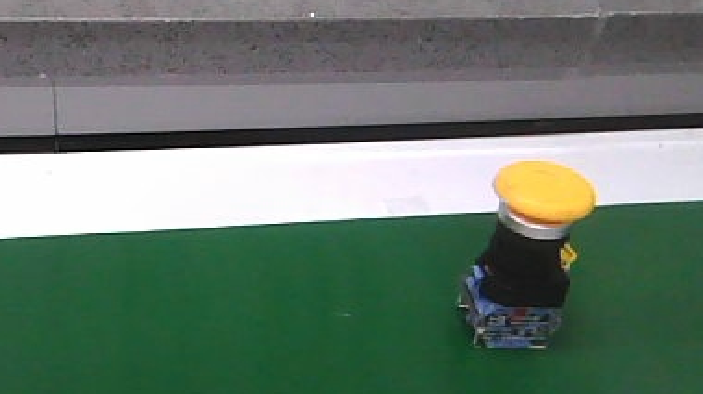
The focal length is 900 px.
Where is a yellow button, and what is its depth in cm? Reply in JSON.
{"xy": [544, 191], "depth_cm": 36.0}
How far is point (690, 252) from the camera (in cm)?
44.5
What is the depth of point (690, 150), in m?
0.668
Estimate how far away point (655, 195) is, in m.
0.617
